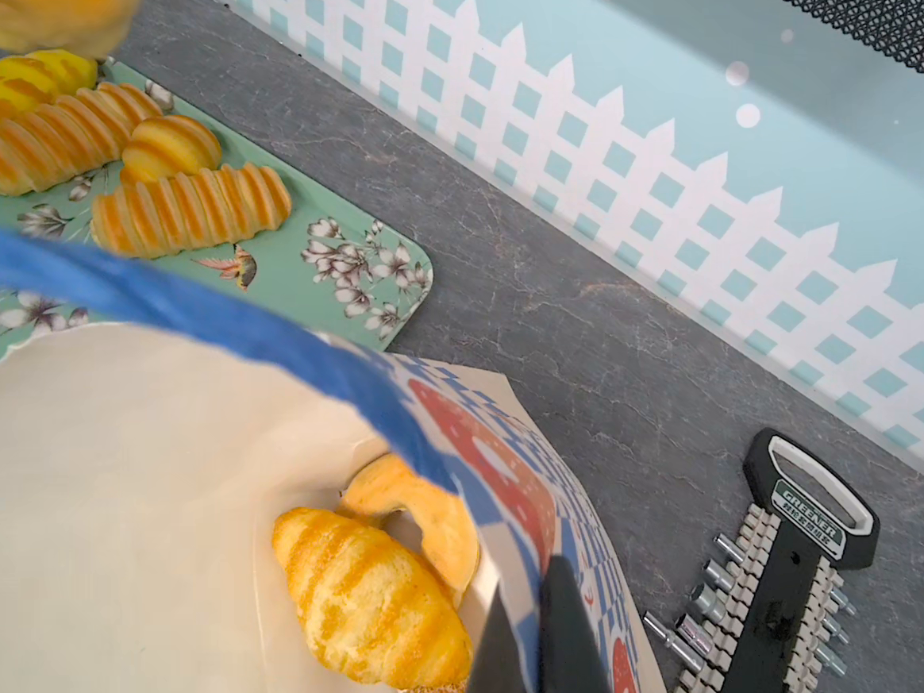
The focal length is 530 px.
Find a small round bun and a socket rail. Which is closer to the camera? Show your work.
Small round bun: pixel (174, 147), depth ≈ 46.9 cm
Socket rail: pixel (771, 603), depth ≈ 42.3 cm
Comparison: 42.3 < 46.9
Closer: socket rail
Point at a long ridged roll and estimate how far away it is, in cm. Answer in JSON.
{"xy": [63, 147], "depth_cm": 44.9}
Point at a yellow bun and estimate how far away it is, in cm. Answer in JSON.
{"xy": [29, 77], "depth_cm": 47.7}
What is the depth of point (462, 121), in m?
0.649
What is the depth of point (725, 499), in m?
0.481
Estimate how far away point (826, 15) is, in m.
0.273
